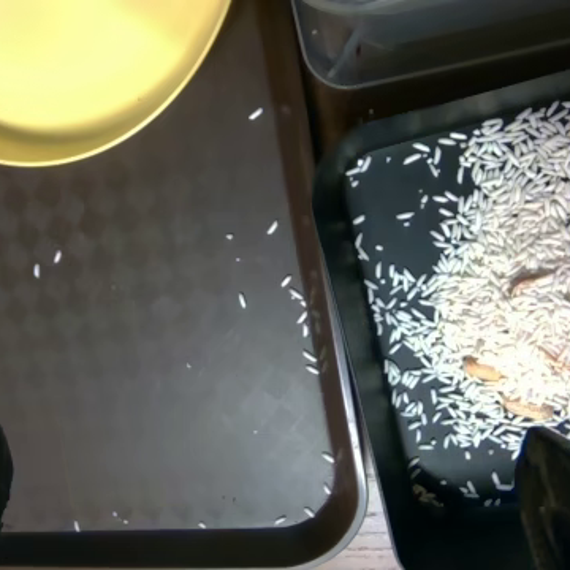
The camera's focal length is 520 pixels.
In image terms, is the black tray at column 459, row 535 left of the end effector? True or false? false
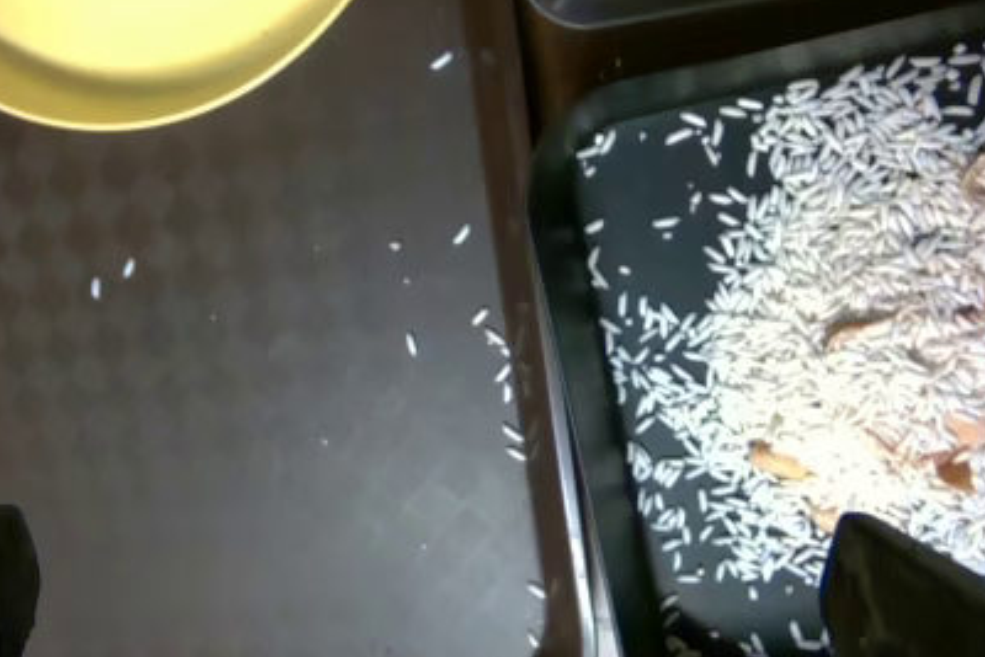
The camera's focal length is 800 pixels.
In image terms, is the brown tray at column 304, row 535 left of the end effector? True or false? true
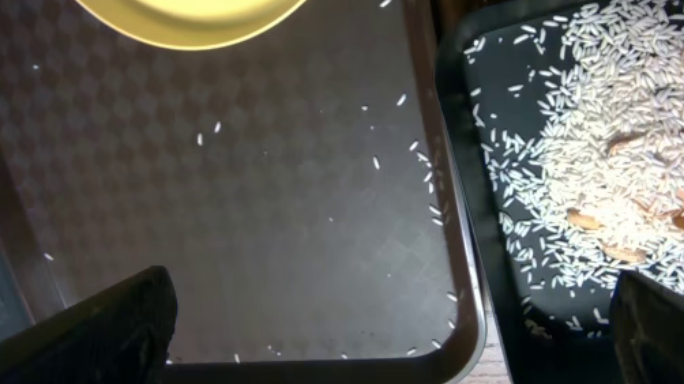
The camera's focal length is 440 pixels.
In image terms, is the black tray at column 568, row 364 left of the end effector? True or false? false
